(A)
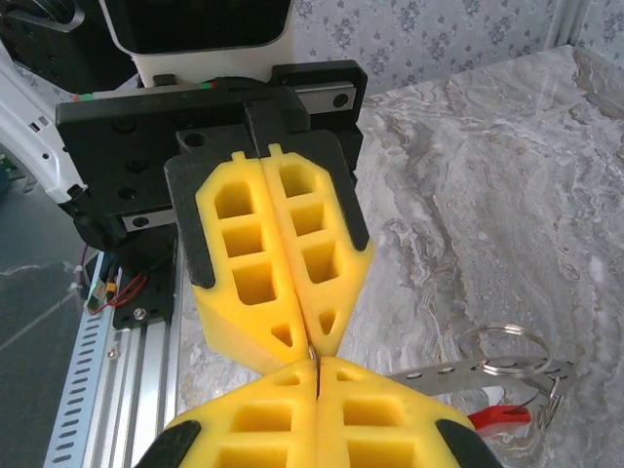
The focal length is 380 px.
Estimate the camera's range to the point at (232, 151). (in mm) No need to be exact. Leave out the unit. 110
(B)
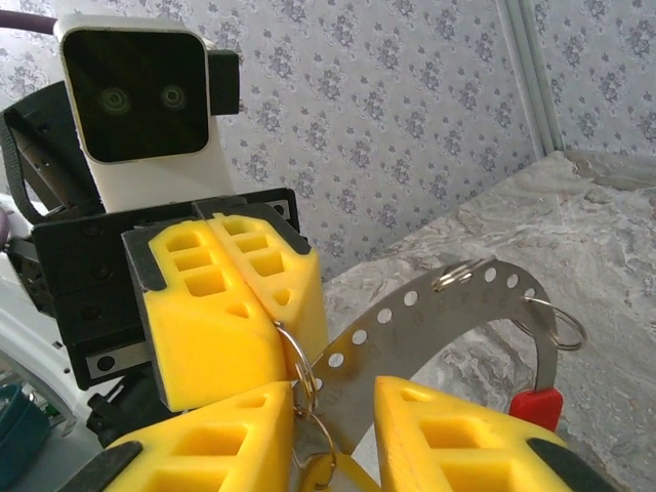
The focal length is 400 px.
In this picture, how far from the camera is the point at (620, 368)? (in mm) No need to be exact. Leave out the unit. 339
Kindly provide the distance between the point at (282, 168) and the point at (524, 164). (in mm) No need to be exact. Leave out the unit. 495
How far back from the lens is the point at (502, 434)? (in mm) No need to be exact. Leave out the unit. 65
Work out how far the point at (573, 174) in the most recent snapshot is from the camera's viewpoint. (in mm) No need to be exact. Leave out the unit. 647
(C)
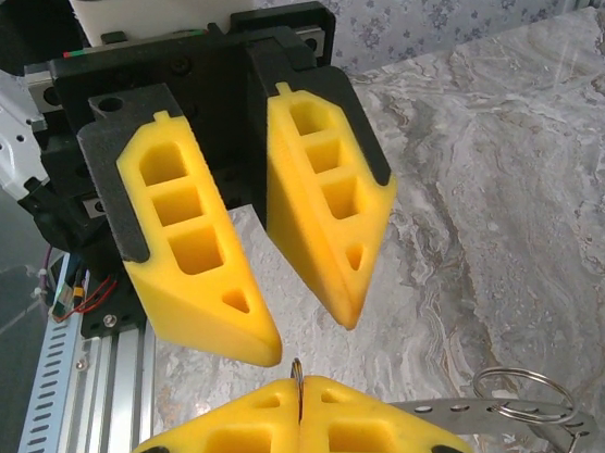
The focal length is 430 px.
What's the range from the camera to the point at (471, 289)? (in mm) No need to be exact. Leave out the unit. 396
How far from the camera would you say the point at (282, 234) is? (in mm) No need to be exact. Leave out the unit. 137
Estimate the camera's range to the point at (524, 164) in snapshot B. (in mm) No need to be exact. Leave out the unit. 814
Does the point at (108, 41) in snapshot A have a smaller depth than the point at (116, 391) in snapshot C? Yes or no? yes
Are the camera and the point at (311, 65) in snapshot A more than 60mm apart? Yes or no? yes
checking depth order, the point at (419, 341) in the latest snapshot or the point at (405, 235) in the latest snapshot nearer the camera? point at (419, 341) in the latest snapshot
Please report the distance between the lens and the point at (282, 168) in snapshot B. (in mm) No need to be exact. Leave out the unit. 694
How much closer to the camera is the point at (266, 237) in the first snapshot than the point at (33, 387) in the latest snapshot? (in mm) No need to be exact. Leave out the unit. 315
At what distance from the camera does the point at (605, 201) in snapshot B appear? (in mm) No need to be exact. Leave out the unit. 550
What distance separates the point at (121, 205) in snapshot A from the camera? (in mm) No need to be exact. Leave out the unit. 133
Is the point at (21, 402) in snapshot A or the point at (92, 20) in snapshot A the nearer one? point at (92, 20) in snapshot A
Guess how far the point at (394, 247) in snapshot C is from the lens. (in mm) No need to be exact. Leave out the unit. 445
